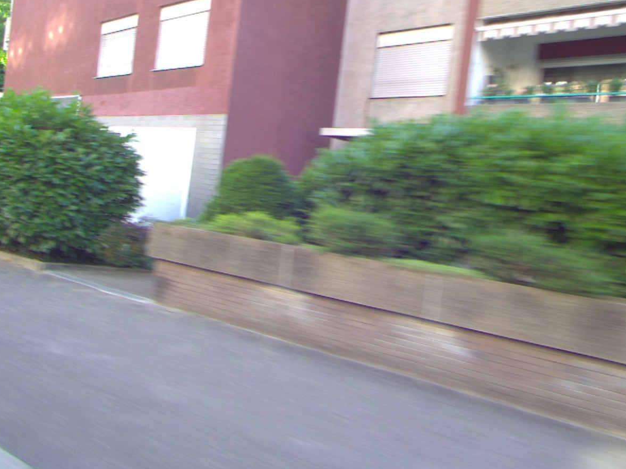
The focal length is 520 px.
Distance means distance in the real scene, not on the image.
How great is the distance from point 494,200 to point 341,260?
57.1 inches

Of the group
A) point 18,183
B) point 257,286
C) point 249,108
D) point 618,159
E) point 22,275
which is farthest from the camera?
point 249,108

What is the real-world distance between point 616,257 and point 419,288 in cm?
161

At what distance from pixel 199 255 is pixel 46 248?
10.1ft

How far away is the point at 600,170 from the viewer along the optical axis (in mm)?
4145

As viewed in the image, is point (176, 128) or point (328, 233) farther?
point (176, 128)

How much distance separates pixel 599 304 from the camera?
384 cm

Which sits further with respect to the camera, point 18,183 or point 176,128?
point 176,128

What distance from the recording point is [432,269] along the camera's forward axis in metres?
4.55

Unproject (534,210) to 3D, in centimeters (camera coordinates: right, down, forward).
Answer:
(184, -19, 437)

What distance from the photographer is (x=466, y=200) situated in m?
4.77

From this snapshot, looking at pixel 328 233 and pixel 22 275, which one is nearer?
pixel 328 233

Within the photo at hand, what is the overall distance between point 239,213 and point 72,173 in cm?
310

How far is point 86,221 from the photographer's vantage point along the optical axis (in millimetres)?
8047

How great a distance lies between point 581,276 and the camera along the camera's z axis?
157 inches

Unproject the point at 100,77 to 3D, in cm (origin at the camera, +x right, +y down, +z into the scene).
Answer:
(-597, -425, 1453)

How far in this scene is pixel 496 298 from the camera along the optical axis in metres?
4.18

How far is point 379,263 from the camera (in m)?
4.74

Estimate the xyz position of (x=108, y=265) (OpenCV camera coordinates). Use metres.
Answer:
(-3.54, 0.51, 9.04)

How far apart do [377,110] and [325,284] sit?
821cm

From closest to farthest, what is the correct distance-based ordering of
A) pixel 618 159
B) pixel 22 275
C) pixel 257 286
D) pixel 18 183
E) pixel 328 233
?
pixel 618 159
pixel 328 233
pixel 257 286
pixel 22 275
pixel 18 183

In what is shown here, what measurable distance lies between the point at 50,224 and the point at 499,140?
6133 mm

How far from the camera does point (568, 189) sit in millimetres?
4159
